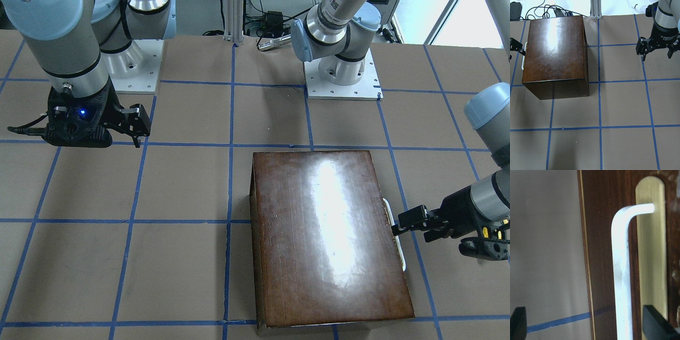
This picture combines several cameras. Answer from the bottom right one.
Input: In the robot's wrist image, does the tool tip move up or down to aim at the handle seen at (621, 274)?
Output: up
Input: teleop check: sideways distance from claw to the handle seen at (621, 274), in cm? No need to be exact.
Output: 3 cm right
